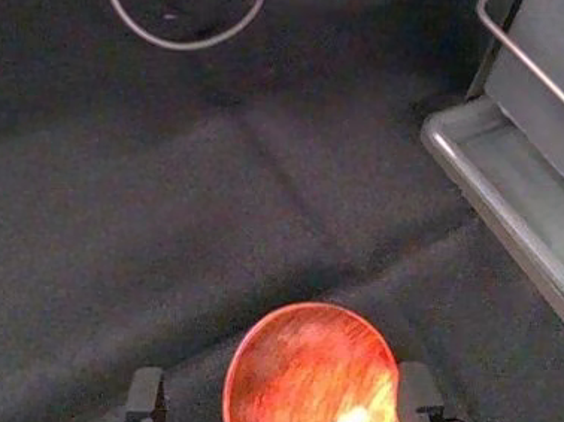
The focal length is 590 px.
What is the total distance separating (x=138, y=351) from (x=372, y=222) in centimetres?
12.0

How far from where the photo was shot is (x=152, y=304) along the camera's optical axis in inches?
9.70

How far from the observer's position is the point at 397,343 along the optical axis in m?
0.249

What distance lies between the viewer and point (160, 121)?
0.981ft

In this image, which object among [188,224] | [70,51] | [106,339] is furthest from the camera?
[70,51]

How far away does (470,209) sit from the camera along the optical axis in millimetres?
288

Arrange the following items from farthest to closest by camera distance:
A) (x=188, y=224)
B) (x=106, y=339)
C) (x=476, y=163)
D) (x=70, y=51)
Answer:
(x=70, y=51)
(x=476, y=163)
(x=188, y=224)
(x=106, y=339)

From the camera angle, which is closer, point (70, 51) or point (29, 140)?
point (29, 140)

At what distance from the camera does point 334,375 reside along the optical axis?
21.5 centimetres

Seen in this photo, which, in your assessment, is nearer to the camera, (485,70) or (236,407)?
(236,407)

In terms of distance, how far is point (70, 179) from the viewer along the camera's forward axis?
275 mm

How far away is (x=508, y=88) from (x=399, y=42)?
0.106 metres

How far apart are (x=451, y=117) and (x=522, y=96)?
4.7cm

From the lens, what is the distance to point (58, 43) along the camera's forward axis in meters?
0.322

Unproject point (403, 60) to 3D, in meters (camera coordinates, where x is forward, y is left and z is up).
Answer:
(0.339, -0.070, 0.087)

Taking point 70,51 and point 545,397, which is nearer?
point 545,397

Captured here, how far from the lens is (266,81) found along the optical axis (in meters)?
0.321

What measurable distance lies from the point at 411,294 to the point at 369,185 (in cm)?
5.8

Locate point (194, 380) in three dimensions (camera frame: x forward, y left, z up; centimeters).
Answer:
(23.2, 3.4, -6.6)

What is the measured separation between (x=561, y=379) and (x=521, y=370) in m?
0.016

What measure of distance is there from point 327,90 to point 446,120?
0.067 meters

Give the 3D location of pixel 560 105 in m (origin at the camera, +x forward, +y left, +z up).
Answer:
(0.231, -0.107, 0.041)

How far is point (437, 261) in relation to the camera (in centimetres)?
27.1
